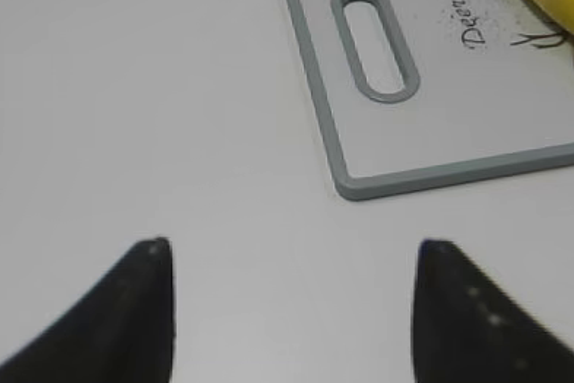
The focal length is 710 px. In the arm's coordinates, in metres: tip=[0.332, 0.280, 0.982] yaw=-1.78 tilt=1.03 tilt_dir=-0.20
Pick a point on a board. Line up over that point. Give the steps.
Board: pixel (393, 176)
Where the gripper would land: below the image
Offset right in the image ~ 0.056 m
Offset up in the image ~ 0.165 m
Image right, in the arm's axes = (cos(yaw), sin(yaw)) = (cos(-1.78), sin(-1.78)) = (-0.208, -0.978)
Image up, in the arm's axes = (-sin(yaw), cos(yaw)) = (0.978, -0.208)
Move = offset right * image right + offset up * image up = 0.056 * (-0.208, -0.978) + 0.165 * (0.978, -0.208) = (0.150, -0.089) m
Target = tip + move = (0.332, 0.280) + (0.150, -0.089) = (0.482, 0.191) m
Distance to move = sqrt(0.150**2 + (-0.089)**2) = 0.174 m
Already lined up (within 0.02 m)? 0.174 >= 0.02, so no
